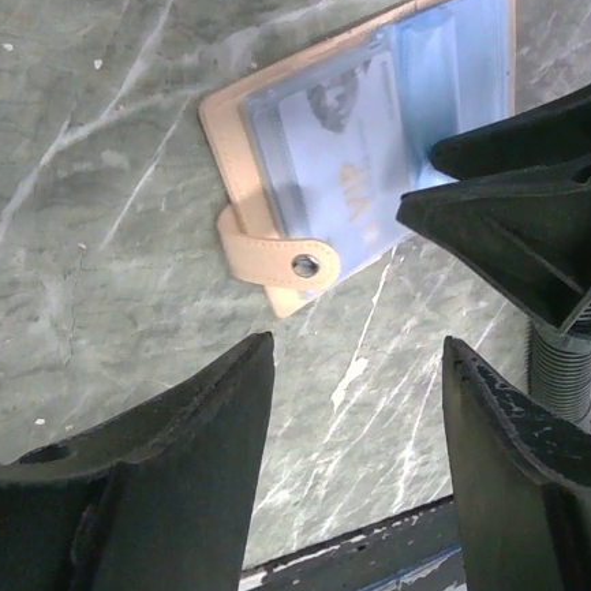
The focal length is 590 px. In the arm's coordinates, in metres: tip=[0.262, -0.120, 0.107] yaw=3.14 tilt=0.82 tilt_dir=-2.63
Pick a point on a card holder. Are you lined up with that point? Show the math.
Card holder: at (324, 127)
Where the gripper would land if lowered straight down: (179, 224)
Error right in the image: about 0.059 m
Error up in the image: about 0.026 m
Image right, in the arm's axes = (cos(yaw), sin(yaw)) = (cos(3.14), sin(3.14)) = (-1.000, 0.002)
Image up, in the arm's axes = (-sin(yaw), cos(yaw)) = (-0.002, -1.000)
Move = error right * image right + error up * image up = 0.059 * (-1.000, 0.002) + 0.026 * (-0.002, -1.000) = (-0.059, -0.026) m
New position = tip + move = (0.262, -0.120) + (-0.059, -0.026) = (0.203, -0.146) m
Distance to move = sqrt((-0.059)^2 + (-0.026)^2) = 0.064 m
Lined up (within 0.02 m)? 0.064 >= 0.02, so no
